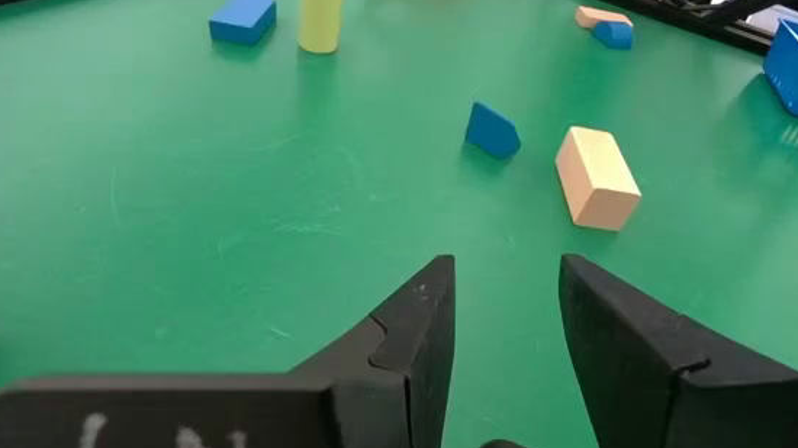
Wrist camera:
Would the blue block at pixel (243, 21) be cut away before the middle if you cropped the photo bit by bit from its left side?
yes
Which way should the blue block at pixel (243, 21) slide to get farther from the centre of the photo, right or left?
left
